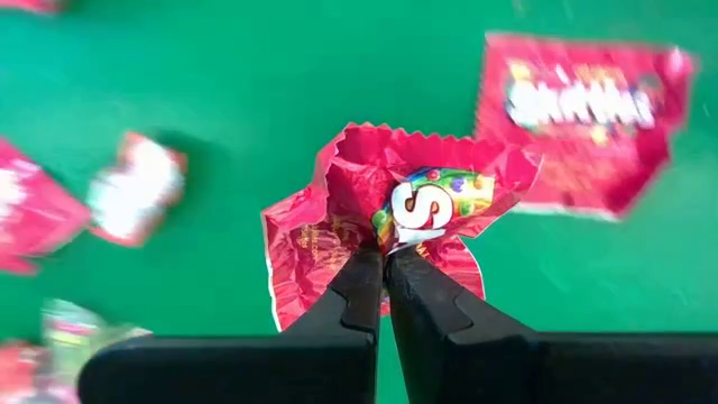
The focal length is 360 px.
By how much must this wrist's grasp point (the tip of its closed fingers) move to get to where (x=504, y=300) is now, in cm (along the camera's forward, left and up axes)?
(7.7, -6.5, -3.2)

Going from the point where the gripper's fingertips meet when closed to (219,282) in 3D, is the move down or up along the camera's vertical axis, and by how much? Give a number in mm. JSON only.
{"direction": "down", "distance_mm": 28}

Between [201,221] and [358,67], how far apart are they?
11.6 centimetres

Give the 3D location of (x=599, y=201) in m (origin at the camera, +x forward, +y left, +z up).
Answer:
(0.163, -0.109, 0.000)

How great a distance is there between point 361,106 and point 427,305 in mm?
121

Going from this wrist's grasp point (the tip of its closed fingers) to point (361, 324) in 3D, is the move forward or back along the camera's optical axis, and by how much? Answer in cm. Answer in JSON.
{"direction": "back", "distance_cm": 4.8}

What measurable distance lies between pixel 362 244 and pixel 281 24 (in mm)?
116

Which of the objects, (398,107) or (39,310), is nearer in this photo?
(398,107)

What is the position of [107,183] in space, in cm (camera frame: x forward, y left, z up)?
(18.1, 12.5, 0.9)

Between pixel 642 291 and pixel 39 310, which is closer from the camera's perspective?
pixel 642 291

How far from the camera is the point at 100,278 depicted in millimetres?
220

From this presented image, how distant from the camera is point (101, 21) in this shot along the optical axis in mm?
176

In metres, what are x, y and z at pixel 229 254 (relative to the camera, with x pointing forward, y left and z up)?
(0.202, 0.071, -0.029)

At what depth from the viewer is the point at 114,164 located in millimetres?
196

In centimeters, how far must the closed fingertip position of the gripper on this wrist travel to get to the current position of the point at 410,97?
8.7

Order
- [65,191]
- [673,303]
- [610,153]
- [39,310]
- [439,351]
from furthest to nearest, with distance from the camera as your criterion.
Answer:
[39,310] → [65,191] → [673,303] → [610,153] → [439,351]

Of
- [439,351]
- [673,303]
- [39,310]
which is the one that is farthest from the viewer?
[39,310]

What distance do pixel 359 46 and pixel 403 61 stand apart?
21 mm

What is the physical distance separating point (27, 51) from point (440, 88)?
0.685 ft

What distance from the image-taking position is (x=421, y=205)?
0.332ft

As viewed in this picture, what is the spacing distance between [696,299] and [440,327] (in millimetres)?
188

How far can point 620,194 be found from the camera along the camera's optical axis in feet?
0.53

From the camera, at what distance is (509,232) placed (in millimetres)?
176

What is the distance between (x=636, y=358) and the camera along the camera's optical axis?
3.5 cm

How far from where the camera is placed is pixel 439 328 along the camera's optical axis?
61mm

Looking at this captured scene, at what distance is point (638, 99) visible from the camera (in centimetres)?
14.8
